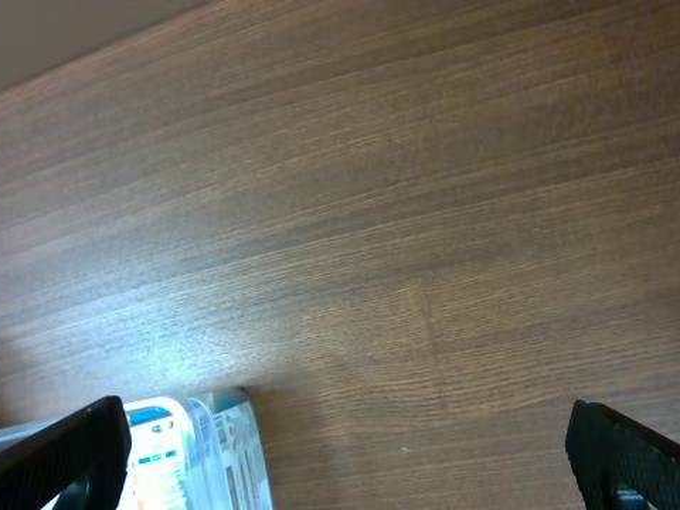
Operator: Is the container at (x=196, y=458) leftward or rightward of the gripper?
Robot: left
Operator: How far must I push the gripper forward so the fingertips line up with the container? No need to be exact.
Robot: 5 inches
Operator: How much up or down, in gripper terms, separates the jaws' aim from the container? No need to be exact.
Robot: down: 6 inches
